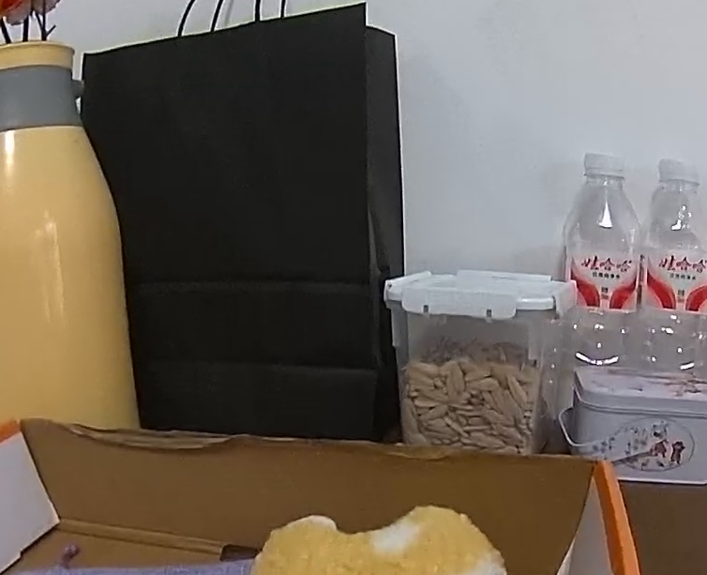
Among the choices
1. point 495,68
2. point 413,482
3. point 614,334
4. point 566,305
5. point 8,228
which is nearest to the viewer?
point 413,482

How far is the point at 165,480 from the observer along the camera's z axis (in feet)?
1.164

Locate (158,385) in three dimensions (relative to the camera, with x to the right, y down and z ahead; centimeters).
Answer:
(-15.8, 7.6, 55.0)

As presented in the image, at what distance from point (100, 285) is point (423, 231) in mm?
275

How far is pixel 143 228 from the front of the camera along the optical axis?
1.791ft

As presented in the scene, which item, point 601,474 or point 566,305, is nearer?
point 601,474

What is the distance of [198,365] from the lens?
53.8cm

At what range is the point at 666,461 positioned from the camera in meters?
0.435

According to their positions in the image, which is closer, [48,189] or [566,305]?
[48,189]

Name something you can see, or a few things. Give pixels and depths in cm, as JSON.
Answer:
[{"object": "box", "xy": [327, 478], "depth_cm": 32.9}]

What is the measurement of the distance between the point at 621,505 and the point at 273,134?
1.180 ft

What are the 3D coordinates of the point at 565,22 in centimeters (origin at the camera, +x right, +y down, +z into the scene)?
(17.3, -23.3, 54.7)

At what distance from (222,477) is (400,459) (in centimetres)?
9.5

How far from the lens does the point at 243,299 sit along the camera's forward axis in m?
0.523

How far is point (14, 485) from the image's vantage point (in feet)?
1.172

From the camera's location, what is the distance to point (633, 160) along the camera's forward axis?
0.547 metres

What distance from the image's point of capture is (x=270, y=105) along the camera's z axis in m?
0.500

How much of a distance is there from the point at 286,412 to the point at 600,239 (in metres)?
0.278
